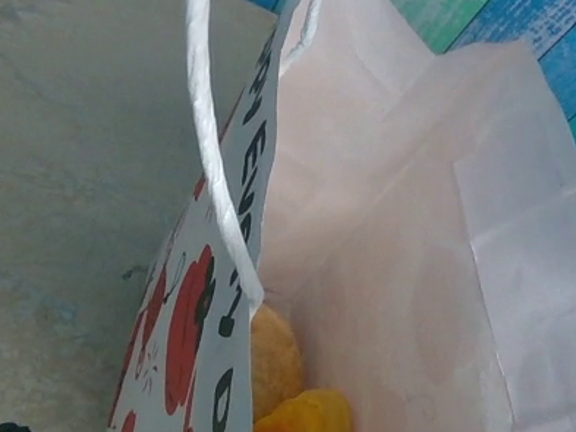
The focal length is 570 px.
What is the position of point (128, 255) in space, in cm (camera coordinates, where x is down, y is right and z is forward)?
(2.8, -11.0, 39.8)

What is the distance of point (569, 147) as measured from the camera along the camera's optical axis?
7.96 inches

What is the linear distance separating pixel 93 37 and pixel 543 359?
43.2 centimetres

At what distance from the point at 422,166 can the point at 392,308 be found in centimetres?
7.0

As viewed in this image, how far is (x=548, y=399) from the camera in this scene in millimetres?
184

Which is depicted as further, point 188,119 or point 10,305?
point 188,119

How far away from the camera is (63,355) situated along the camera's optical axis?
34.7cm

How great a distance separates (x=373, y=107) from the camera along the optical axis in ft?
0.79

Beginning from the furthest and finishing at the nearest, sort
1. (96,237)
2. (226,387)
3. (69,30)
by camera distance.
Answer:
(69,30) > (96,237) > (226,387)

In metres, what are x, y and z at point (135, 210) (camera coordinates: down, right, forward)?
(-0.004, -0.110, 0.418)

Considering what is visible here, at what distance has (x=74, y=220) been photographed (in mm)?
395

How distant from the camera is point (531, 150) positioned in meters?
0.21

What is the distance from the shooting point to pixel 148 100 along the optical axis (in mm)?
476

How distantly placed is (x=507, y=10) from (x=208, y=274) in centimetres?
54.6

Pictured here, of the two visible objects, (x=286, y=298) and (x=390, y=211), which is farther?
(x=286, y=298)

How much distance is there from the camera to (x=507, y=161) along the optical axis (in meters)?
0.22

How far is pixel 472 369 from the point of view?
0.716ft

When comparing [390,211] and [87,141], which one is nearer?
[390,211]

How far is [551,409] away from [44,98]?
0.40m

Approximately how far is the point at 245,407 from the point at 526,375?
0.411 feet

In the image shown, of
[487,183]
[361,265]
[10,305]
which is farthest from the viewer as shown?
[10,305]

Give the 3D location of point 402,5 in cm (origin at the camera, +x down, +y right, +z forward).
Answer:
(-21.9, 12.0, 60.7)

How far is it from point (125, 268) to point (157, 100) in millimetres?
158
